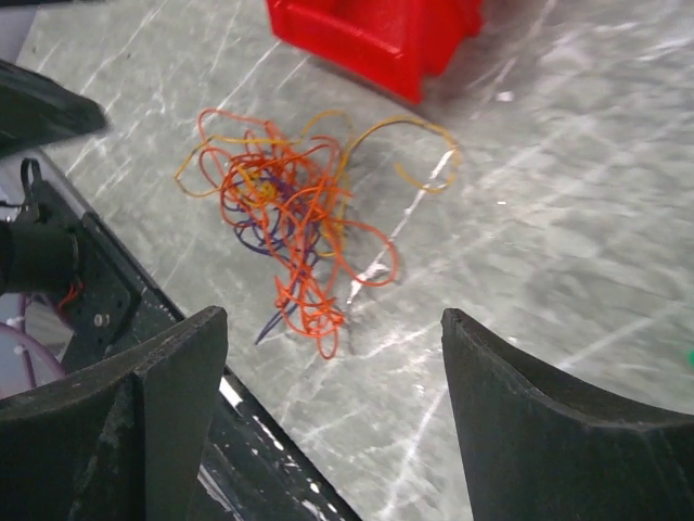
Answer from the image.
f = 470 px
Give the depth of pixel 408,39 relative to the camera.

234 millimetres

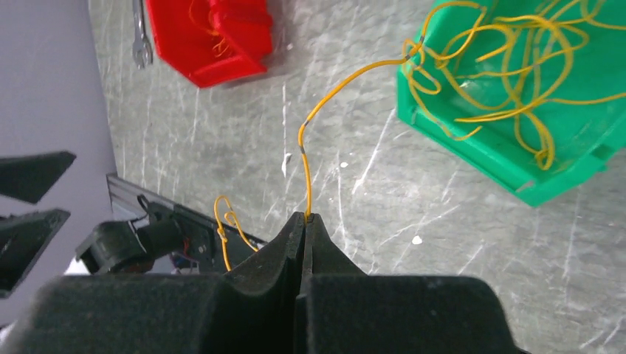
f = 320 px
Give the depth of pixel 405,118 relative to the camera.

254 millimetres

